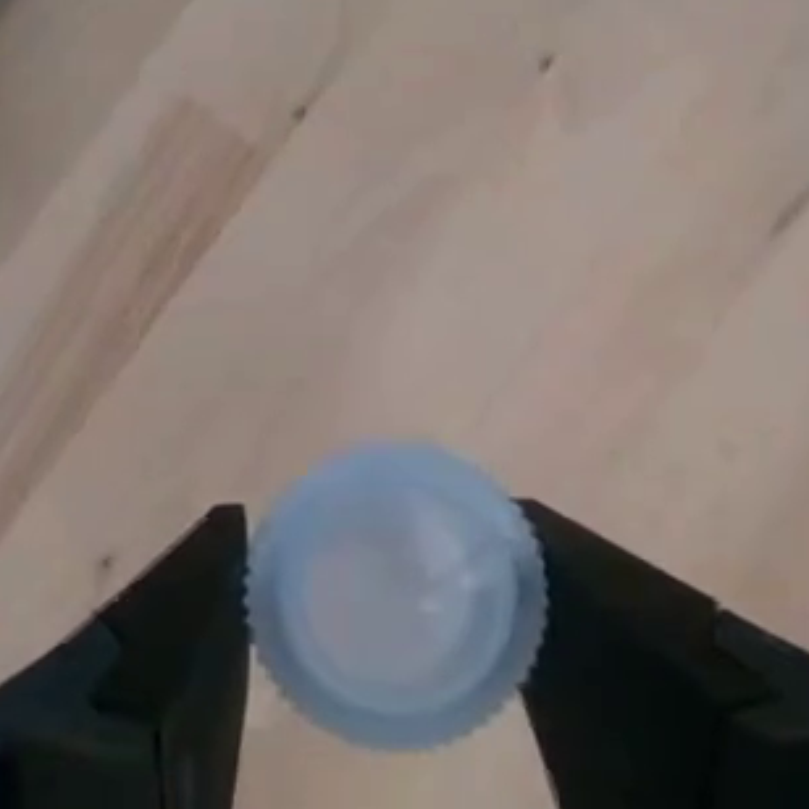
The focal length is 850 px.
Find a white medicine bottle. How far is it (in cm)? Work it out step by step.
Pixel: (392, 594)
Edge pixels: (288, 488), (502, 702)
Size in the image = sqrt((502 - 288)^2 + (702 - 488)^2) = 303 px
Real size ≈ 3.1 cm
Depth = focal length * real size / size in the image = 850 * 3.1 / 303 = 8.7 cm
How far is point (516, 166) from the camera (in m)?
0.26
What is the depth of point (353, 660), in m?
0.09
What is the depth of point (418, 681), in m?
0.09
